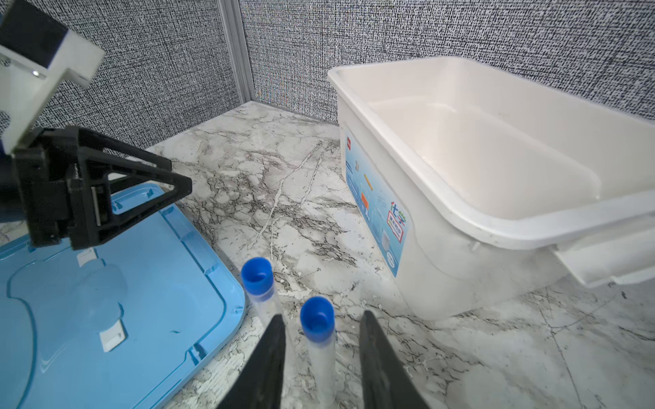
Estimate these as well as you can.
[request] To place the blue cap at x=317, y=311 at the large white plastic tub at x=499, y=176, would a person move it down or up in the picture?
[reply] up
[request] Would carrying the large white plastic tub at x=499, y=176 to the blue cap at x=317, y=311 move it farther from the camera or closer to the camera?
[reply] closer
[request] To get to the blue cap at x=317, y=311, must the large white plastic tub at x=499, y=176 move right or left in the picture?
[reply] left
